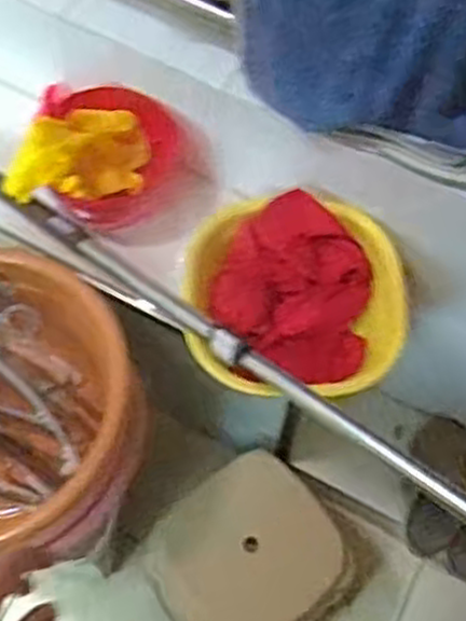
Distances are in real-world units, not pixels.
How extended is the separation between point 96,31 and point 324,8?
0.375 meters

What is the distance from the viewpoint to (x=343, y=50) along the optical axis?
35.11 inches

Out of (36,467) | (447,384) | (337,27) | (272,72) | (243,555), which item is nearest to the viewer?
(337,27)

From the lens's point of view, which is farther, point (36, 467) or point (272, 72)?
point (36, 467)

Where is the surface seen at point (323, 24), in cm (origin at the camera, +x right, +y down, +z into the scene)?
(9.7, -30.8, 87.8)

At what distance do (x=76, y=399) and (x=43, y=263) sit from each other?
0.657 feet

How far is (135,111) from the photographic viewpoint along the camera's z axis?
1.167 metres

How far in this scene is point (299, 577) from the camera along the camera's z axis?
1.242m

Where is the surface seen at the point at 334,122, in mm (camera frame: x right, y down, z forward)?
(122, -226, 988)

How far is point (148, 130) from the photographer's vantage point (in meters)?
1.182

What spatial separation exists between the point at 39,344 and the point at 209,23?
18.84 inches

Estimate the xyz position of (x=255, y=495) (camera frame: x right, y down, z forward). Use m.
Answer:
(0.032, 0.267, 1.234)

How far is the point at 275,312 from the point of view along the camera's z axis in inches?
43.25

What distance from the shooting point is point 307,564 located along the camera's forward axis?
1.240 metres

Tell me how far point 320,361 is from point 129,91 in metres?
0.457

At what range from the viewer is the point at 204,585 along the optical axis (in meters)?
1.237

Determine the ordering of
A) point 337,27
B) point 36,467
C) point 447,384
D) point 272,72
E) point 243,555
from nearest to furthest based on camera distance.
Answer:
1. point 337,27
2. point 272,72
3. point 36,467
4. point 243,555
5. point 447,384

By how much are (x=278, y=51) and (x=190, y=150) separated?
0.925ft

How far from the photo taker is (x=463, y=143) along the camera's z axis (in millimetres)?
930

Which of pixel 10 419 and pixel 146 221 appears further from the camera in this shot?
pixel 146 221

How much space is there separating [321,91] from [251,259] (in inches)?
9.39

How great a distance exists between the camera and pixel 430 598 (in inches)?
55.96
